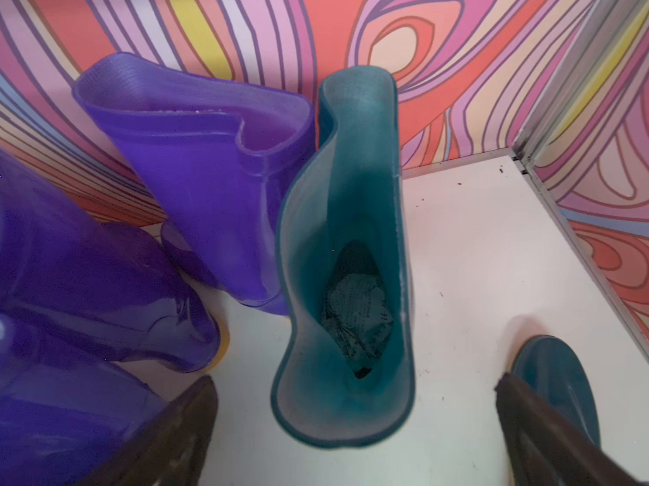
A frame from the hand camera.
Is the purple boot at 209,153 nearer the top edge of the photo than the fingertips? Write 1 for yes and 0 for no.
1
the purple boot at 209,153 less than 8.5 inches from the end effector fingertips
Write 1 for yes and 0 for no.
1
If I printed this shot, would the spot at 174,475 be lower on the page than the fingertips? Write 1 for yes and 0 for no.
1
